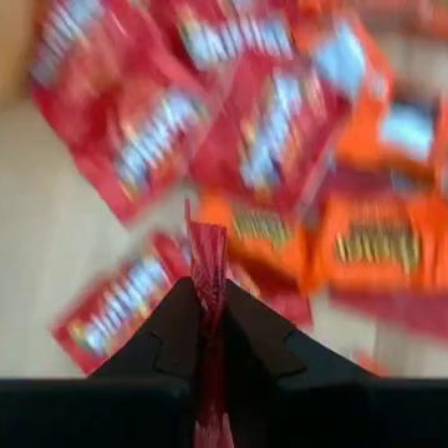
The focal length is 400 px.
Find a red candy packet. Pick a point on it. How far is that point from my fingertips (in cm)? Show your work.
Where the fingertips would meet: pixel (211, 299), depth ~ 11.0 cm
Red candy packet: pixel (263, 156), depth ~ 21.0 cm
Ahead = object depth - fingertip depth = 21.0 - 11.0 = 10.0 cm
Right of the fingertips ~ 3.6 cm
Down from the fingertips ~ -5.7 cm
Straight-line distance = sqrt(ahead**2 + right**2 + down**2) = sqrt(10.0**2 + 3.6**2 + (-5.7)**2) = 12.1 cm
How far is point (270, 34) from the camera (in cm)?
21.5
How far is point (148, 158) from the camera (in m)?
0.221
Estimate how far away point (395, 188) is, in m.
0.217
